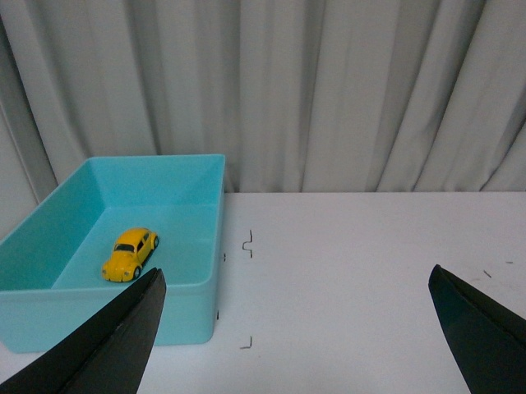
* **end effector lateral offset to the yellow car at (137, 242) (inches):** 7.1 left
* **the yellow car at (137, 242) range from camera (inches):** 17.7
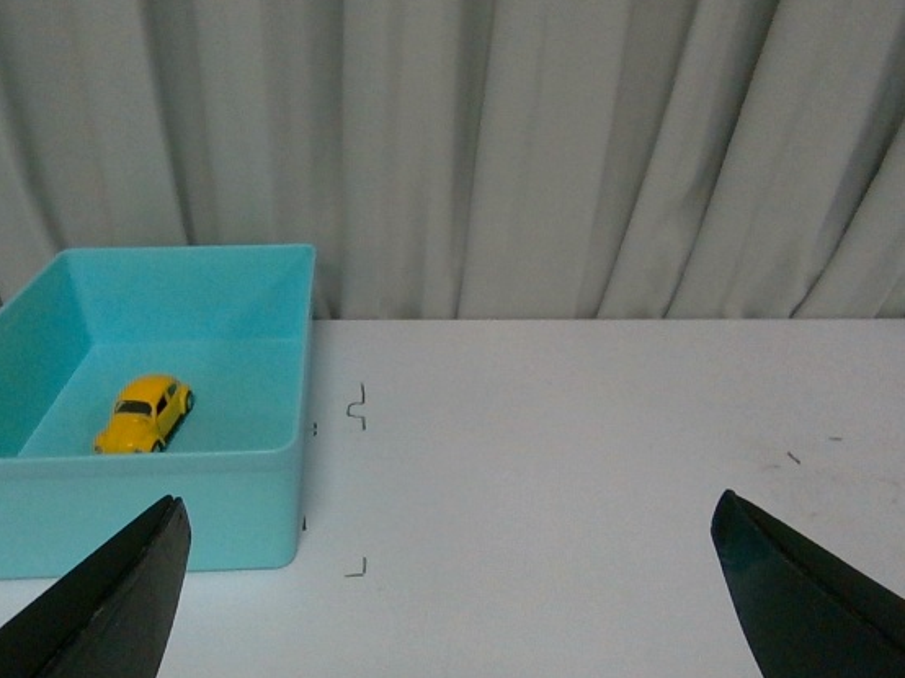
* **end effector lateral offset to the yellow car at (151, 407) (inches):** 6.9 left
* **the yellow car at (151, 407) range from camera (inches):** 18.6
